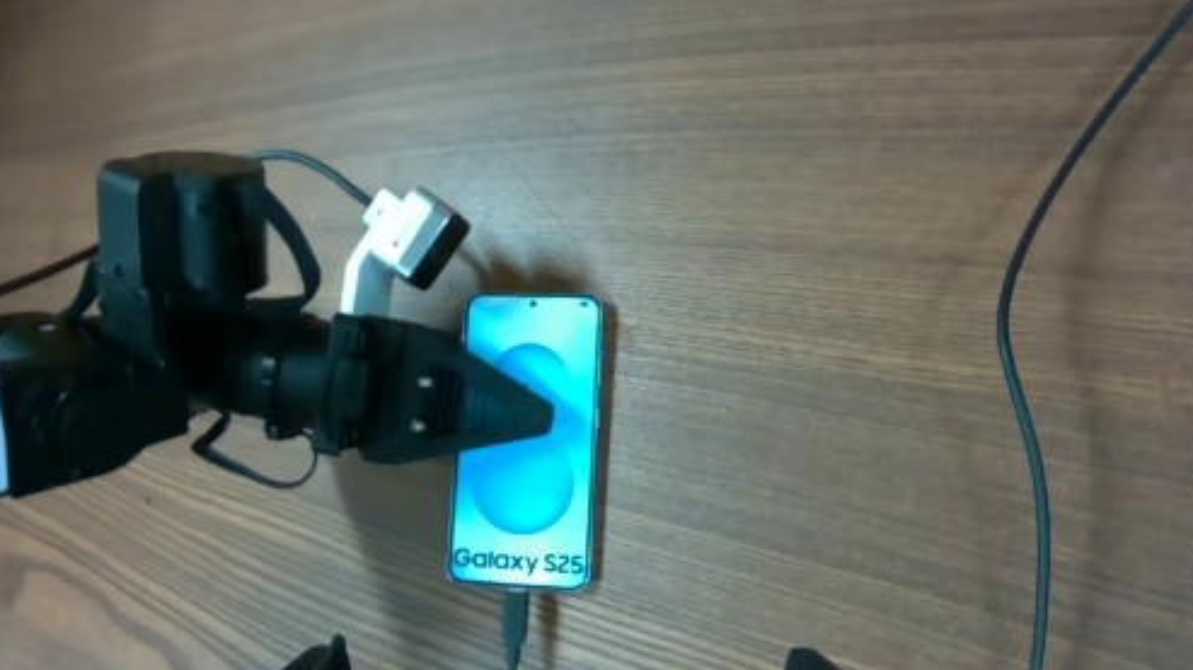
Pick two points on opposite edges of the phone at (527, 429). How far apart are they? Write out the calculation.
Actual size ≈ 14.4 cm
Edges: (519, 585), (534, 295)
Size in the image = √((534 - 519)² + (585 - 295)²) = 290 px
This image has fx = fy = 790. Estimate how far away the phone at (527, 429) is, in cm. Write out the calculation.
Depth = focal length · actual size / size in the image = 790 · 14.4 / 290 = 39.2 cm
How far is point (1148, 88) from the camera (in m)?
0.305
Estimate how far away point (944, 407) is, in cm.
32.0
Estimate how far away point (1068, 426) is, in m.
0.299
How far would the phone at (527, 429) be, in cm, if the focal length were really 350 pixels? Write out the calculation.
Depth = focal length · actual size / size in the image = 350 · 14.4 / 290 = 17.4 cm
